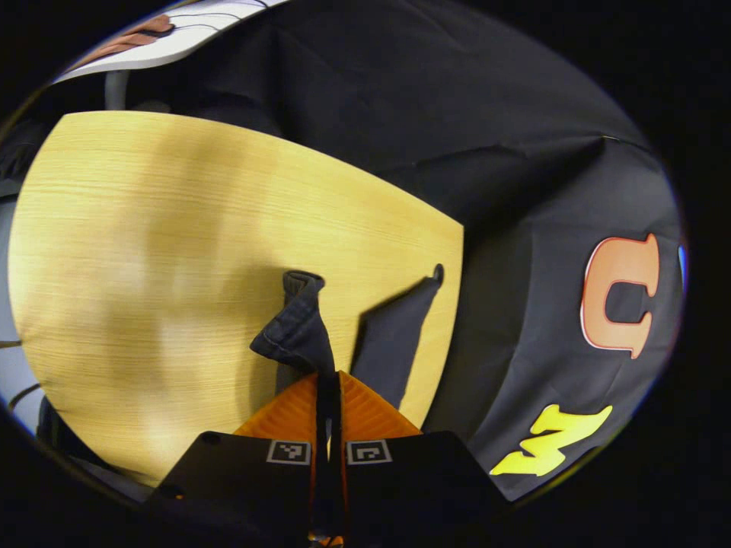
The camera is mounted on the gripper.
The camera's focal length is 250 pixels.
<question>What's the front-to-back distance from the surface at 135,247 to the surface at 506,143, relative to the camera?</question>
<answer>0.333 m</answer>
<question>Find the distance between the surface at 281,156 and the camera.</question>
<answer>0.219 m</answer>
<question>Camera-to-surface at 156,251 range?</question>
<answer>0.142 m</answer>
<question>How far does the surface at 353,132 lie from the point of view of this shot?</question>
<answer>0.607 m</answer>
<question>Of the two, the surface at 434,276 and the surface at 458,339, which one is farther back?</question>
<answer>The surface at 458,339</answer>
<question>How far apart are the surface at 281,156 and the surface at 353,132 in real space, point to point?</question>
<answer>0.513 m</answer>
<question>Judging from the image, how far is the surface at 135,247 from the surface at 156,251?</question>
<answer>0.020 m</answer>
